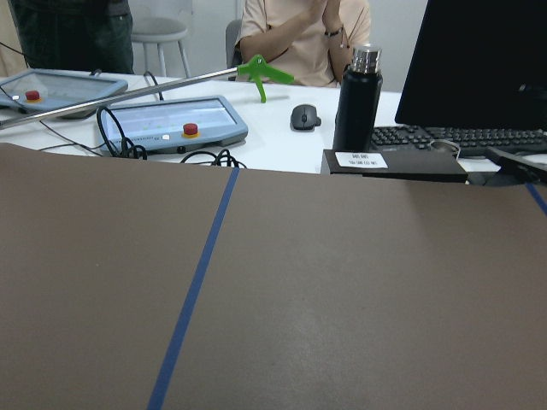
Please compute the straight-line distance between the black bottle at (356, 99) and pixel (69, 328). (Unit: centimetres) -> 54.3
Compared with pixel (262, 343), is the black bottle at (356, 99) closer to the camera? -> No.
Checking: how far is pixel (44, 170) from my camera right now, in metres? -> 0.525
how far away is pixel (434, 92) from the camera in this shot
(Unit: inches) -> 23.4
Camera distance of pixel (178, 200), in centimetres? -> 48.5
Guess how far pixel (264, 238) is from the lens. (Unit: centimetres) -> 43.3
